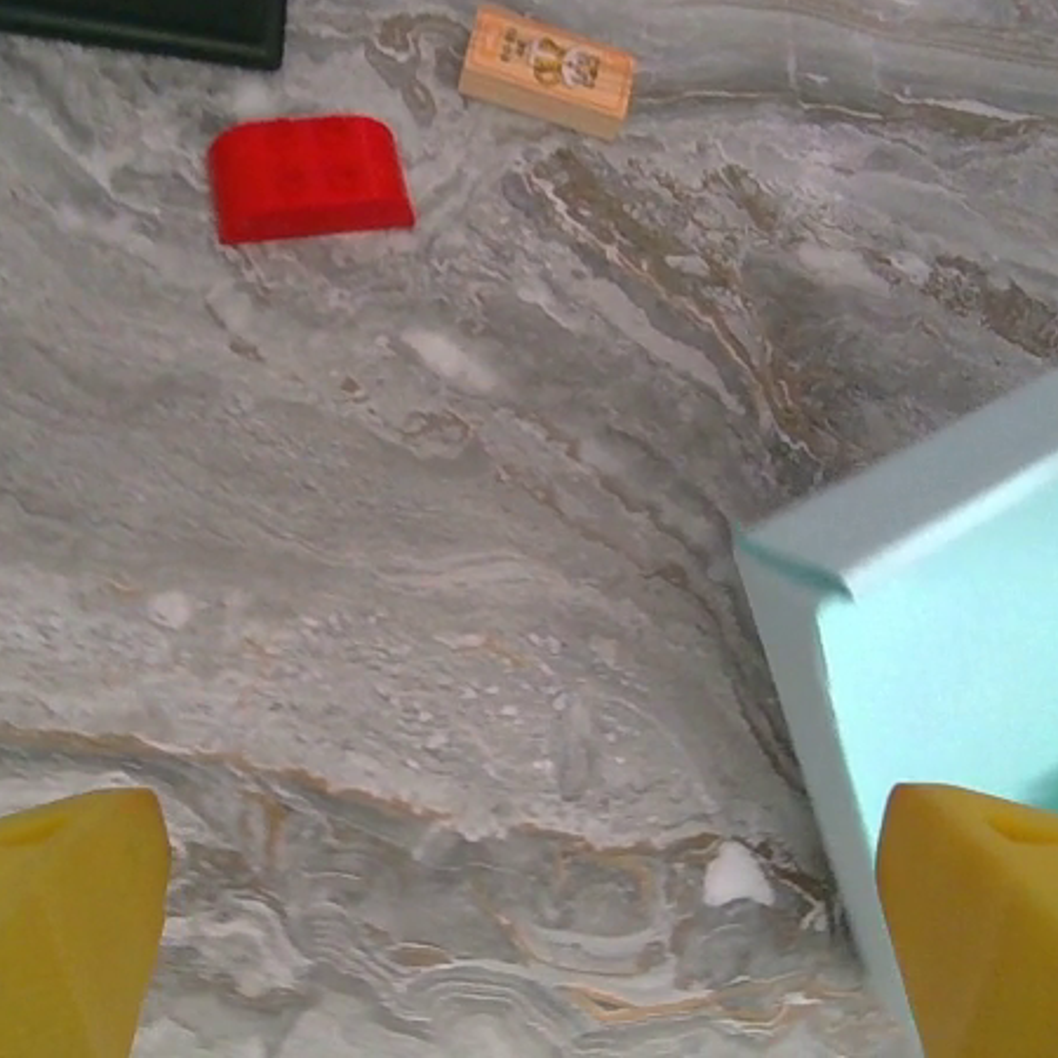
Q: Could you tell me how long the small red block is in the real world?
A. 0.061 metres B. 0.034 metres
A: A. 0.061 metres
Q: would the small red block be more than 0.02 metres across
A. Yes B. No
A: A. Yes
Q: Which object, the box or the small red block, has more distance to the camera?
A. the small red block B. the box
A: A. the small red block
